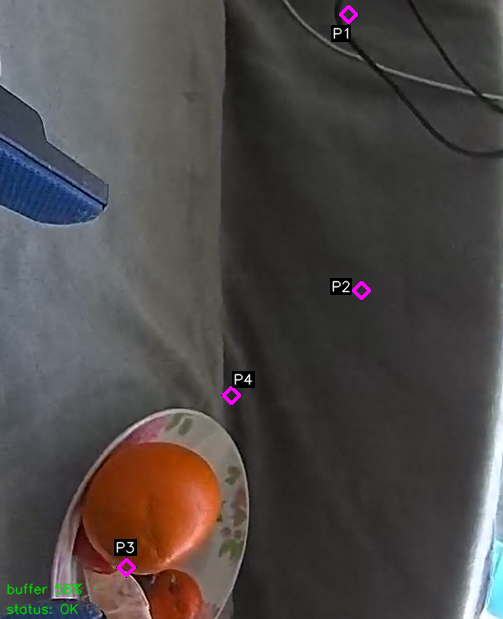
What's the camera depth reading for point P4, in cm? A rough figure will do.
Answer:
45
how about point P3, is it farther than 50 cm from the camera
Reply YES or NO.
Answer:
NO
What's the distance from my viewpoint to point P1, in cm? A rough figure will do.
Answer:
38
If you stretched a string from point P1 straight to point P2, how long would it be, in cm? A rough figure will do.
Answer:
21
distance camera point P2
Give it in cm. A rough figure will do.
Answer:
39
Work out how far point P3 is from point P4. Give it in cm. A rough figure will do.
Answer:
21
